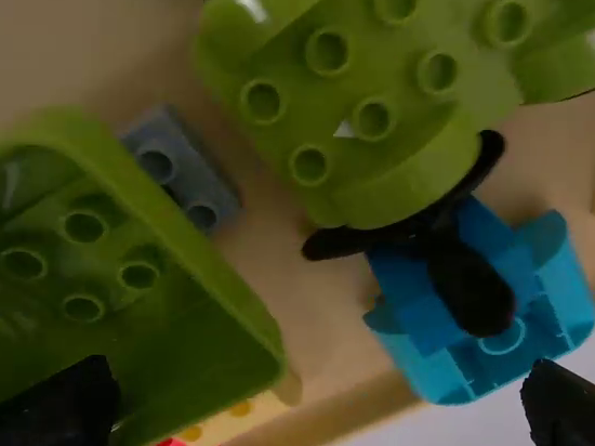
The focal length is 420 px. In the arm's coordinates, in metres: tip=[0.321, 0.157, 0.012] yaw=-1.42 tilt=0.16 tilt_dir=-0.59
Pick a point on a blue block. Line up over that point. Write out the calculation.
Blue block: at (411, 303)
Going straight down, the gripper lands at: (305, 304)
Gap right in the picture ~ 0.021 m
Gap up in the picture ~ 0.018 m
Picture right, in the arm's axes = (cos(yaw), sin(yaw)) = (cos(-1.42), sin(-1.42)) = (0.150, -0.989)
Picture up, in the arm's axes = (-sin(yaw), cos(yaw)) = (0.989, 0.150)
Move = gap right * picture right + gap up * picture up = 0.021 * (0.150, -0.989) + 0.018 * (0.989, 0.150) = (0.021, -0.018) m
Target = tip + move = (0.321, 0.157) + (0.021, -0.018) = (0.342, 0.139) m
Length of the move = sqrt(0.021**2 + (-0.018)**2) = 0.028 m
Lined up before the move (within 0.02 m)? 0.028 >= 0.02, so no
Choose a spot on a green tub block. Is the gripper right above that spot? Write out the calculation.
Green tub block: at (189, 324)
Going straight down, the gripper lands at: (305, 304)
Gap right in the picture ~ -0.030 m
Gap up in the picture ~ 0.008 m, after correcting for the viewing angle (in raw pixels, the point is below the landing spot)
Picture right, in the arm's axes = (cos(yaw), sin(yaw)) = (cos(-1.42), sin(-1.42)) = (0.150, -0.989)
Picture up, in the arm's axes = (-sin(yaw), cos(yaw)) = (0.989, 0.150)
Move = gap right * picture right + gap up * picture up = -0.030 * (0.150, -0.989) + 0.008 * (0.989, 0.150) = (0.003, 0.031) m
Target = tip + move = (0.321, 0.157) + (0.003, 0.031) = (0.324, 0.188) m
Length of the move = sqrt(0.003**2 + 0.031**2) = 0.031 m
Lined up (within 0.02 m)? 0.031 >= 0.02, so no
